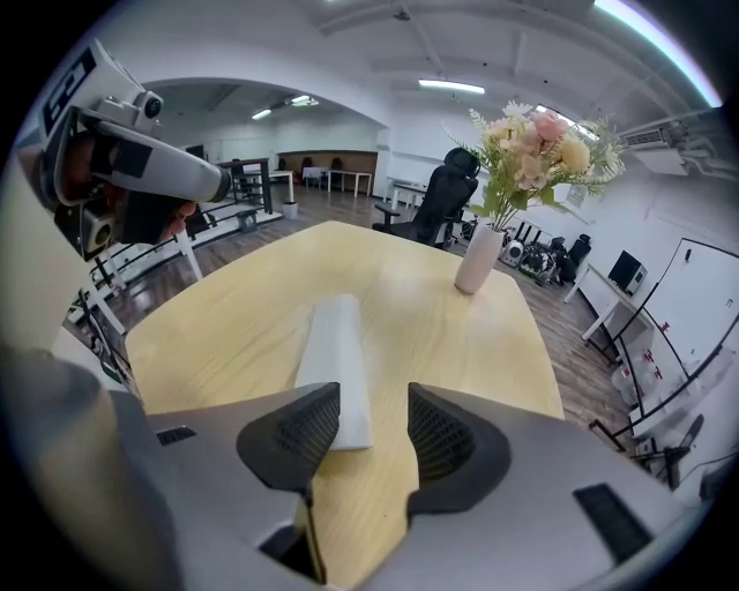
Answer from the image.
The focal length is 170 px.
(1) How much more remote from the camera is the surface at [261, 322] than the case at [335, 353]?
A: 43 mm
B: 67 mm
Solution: A
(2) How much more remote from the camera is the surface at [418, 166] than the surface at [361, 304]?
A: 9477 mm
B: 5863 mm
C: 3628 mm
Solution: C
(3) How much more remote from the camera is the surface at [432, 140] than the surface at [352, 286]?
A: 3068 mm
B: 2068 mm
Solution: A
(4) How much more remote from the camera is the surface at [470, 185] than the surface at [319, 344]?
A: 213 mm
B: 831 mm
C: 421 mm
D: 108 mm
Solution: B
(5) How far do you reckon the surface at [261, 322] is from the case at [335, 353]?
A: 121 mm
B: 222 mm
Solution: A
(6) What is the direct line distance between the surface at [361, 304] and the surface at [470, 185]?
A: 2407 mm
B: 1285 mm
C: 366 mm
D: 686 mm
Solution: B
